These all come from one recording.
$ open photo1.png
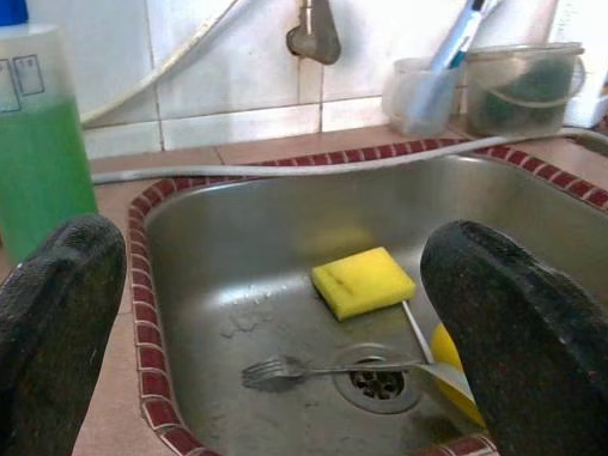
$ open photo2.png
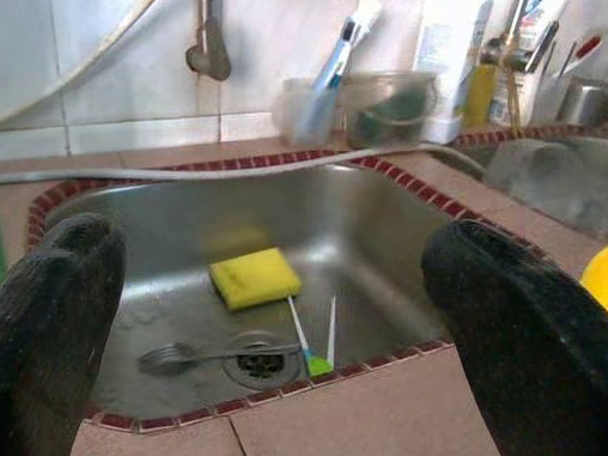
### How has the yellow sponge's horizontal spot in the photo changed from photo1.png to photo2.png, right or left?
Left.

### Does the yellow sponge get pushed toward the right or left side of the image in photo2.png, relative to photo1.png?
Left.

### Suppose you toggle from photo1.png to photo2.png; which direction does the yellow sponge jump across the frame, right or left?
Left.

